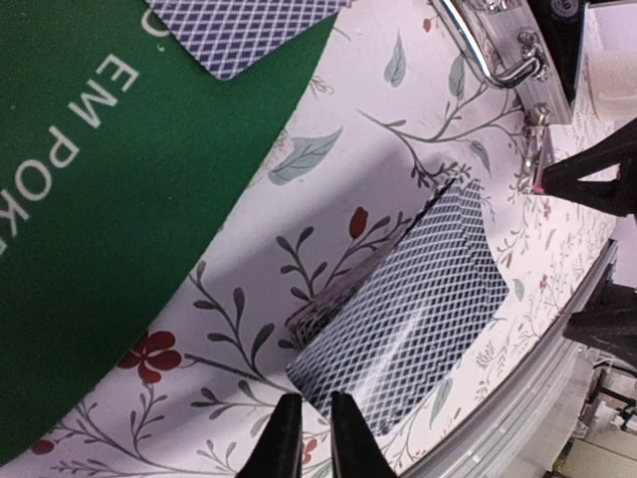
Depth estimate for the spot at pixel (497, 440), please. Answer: Roughly 24.4 centimetres
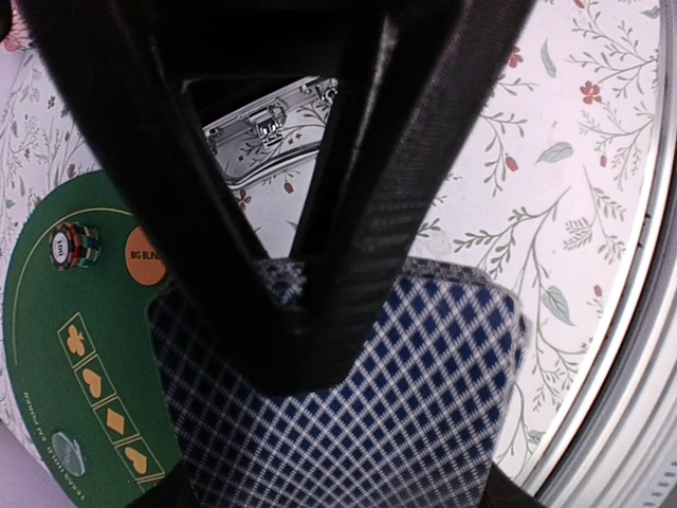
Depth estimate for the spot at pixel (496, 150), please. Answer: Roughly 21.0 centimetres
